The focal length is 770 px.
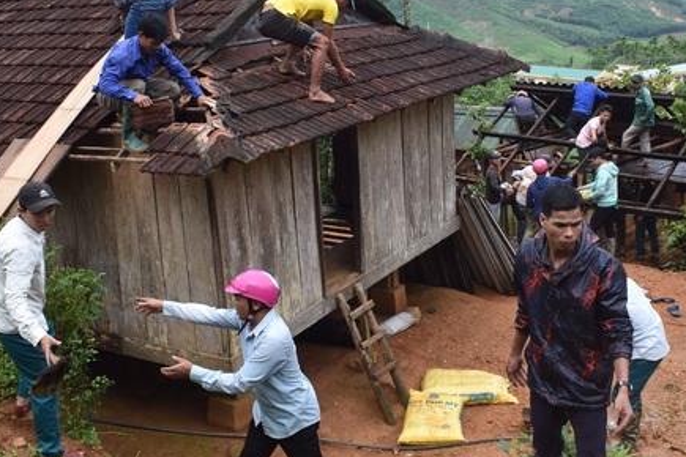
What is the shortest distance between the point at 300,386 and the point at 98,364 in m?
4.92

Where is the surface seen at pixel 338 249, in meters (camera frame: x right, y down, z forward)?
(-0.06, 0.26, 9.61)

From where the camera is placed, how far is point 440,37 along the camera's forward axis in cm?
1065

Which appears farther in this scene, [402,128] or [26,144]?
[402,128]

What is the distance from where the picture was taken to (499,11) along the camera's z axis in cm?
7111

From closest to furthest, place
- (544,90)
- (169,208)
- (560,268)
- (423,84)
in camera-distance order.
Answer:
(560,268) → (169,208) → (423,84) → (544,90)

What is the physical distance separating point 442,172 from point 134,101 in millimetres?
5345

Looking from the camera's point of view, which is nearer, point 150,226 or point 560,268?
point 560,268

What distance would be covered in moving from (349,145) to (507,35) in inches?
2309

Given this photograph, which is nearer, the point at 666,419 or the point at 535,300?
the point at 535,300

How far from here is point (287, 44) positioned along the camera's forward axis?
8100mm

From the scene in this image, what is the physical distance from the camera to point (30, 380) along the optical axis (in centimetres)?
563

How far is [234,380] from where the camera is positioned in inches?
178

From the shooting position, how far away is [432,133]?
1037 cm

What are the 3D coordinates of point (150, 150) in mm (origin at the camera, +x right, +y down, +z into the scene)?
(-1591, -651, 6413)

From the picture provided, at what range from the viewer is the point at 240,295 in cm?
452

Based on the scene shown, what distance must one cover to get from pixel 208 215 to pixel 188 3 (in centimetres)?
279

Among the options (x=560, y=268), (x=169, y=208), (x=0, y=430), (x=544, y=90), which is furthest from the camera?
(x=544, y=90)

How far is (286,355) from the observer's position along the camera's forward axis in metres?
4.64

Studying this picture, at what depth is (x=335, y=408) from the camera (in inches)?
333

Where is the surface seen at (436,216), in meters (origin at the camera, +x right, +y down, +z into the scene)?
(1.29, -0.17, 10.64)

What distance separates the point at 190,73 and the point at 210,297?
205 cm

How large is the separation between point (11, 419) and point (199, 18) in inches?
166
